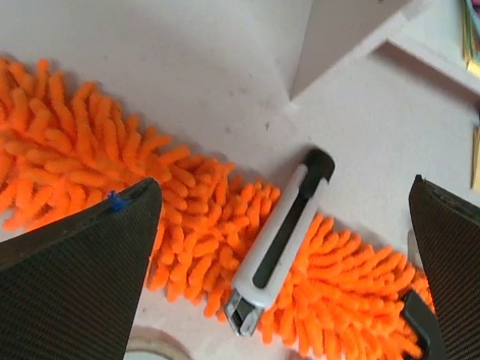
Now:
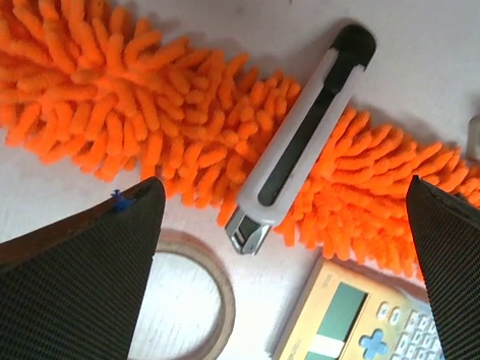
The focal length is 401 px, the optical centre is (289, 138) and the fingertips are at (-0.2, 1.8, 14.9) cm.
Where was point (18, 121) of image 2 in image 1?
[30, 202]
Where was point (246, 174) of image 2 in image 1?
[239, 261]
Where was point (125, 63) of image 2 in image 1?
[139, 158]
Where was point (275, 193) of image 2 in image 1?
[266, 277]
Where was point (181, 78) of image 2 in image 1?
[187, 174]
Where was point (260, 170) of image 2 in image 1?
[252, 257]
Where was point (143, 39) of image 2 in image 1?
[156, 140]
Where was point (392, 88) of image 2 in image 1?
[347, 203]
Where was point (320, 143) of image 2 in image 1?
[300, 238]
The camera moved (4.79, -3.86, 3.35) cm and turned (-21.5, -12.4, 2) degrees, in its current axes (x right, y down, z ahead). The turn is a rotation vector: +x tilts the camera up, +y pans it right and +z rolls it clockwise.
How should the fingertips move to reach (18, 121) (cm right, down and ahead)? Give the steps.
Match in image 1: (30, 202)
Lens distortion: small
With the camera's turn undone = (30, 202) rotated by (21.5, 12.4, -2) degrees = (138, 57)
Parallax in x = 138 - 18 = 120 px
Pixels from centre = 138 - 289 = -151 px
Depth = (focal length * move right - pixels from centre * move ahead) / parallax = (401 * 4.79 - (-151) * 3.35) / 120 = (1920.79 - (-505.85)) / 120 = 2426.64 / 120 = 20.2 cm
Right of the camera ≈ -13.8 cm
Down from the camera ≈ -0.9 cm
Offset = (right, down, depth) - fingertips = (-13.8, -0.9, 20.2) - (-0.2, 1.8, 14.9) = (-13.6, -2.7, 5.3) cm
Between the fingers? no
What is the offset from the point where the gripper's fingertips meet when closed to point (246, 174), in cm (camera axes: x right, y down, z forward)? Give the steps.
Match in image 1: (239, 261)
Lens distortion: small
With the camera's turn undone = (239, 261) rotated by (21.5, 12.4, -2) degrees = (329, 106)
Parallax in x = 329 - 246 = 83 px
Pixels from centre = 329 - 289 = 40 px
Depth = (focal length * move right - pixels from centre * move ahead) / parallax = (401 * 4.79 - 40 * 3.35) / 83 = (1920.79 - 134) / 83 = 1786.79 / 83 = 21.5 cm
Right of the camera = (x - centre x) * depth / focal length = (246 - 289) * 21.5 / 401 = -2.3 cm
Down from the camera = (y - centre y) * depth / focal length = (174 - 138) * 21.5 / 401 = 1.9 cm
Offset = (right, down, depth) - fingertips = (-2.3, 1.9, 21.5) - (-0.2, 1.8, 14.9) = (-2.1, 0.1, 6.6) cm
Between the fingers? no
